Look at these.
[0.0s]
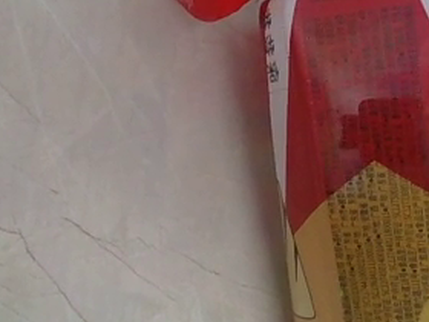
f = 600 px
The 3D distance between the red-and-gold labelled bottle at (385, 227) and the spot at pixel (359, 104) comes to 0.037 metres.
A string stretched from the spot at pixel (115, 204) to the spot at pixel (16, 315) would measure 0.048 metres.
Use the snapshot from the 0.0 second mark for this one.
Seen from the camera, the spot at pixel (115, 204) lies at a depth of 0.202 metres.
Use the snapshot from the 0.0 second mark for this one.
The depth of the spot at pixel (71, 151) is 0.195 metres.
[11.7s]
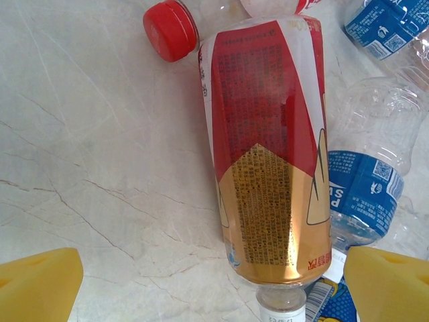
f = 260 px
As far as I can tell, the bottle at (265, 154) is 0.133 metres from the camera.
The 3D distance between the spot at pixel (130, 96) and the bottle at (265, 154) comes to 0.087 metres.
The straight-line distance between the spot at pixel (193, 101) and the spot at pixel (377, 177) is 0.136 metres.
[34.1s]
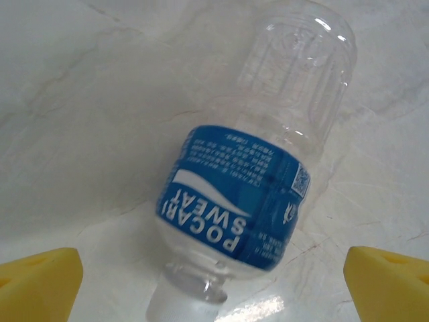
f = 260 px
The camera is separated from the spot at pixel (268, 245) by 0.101 metres.
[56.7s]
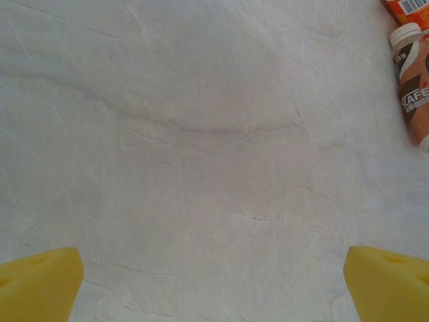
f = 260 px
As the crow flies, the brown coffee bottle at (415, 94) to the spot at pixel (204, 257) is 0.324 metres.
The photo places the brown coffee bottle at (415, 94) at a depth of 0.320 metres.
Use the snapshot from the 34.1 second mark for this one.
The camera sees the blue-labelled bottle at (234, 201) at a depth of 0.098 metres.
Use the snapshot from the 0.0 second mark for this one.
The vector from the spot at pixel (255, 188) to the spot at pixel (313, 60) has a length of 0.061 metres.
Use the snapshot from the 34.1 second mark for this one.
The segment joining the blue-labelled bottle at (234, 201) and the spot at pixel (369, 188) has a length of 0.150 metres.
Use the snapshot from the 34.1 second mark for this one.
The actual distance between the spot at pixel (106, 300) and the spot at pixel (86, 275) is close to 0.017 metres.
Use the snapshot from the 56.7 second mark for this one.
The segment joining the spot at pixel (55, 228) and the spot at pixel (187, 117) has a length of 0.117 metres.
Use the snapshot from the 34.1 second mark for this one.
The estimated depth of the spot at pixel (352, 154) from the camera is 0.195 metres.
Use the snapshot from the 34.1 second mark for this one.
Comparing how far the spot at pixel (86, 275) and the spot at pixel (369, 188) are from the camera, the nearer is the spot at pixel (86, 275).
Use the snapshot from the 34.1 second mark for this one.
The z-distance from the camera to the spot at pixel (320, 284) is 0.179 metres.
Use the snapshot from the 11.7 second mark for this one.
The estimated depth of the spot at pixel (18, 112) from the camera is 0.132 metres.
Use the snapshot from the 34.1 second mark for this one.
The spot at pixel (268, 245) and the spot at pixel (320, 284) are 0.107 metres apart.
